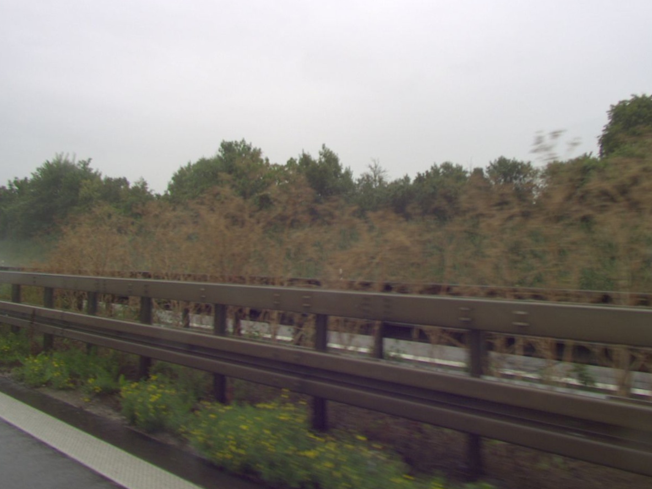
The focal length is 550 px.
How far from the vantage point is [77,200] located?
230 feet

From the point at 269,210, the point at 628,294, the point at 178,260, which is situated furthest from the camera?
the point at 269,210

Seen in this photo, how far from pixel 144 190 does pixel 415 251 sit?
64.3 m

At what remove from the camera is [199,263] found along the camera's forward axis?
29.0 feet

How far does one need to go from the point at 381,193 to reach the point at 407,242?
31.1 metres

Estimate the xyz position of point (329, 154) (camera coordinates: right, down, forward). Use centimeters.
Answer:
(23, -734, 4598)

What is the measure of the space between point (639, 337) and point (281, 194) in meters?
40.6

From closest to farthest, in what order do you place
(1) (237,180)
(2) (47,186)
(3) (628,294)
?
(3) (628,294), (1) (237,180), (2) (47,186)

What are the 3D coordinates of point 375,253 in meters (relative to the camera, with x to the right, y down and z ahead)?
(0.48, 0.08, 5.31)

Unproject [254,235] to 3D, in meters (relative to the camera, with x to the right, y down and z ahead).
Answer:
(-6.03, -0.75, 45.73)

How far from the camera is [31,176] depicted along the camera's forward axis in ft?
248

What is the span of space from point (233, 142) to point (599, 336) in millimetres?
50034

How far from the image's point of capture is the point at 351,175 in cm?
4636

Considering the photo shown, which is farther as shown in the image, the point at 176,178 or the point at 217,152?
the point at 176,178

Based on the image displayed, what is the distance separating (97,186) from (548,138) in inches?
3004

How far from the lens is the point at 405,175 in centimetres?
3663

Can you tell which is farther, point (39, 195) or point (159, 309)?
point (39, 195)

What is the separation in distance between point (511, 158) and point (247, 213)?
22.3 m

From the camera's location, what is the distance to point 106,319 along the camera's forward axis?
11345 mm

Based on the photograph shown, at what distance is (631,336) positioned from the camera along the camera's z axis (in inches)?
106

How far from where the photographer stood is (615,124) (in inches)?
1232

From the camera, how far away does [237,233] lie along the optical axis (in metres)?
44.3

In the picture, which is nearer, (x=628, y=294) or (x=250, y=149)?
(x=628, y=294)
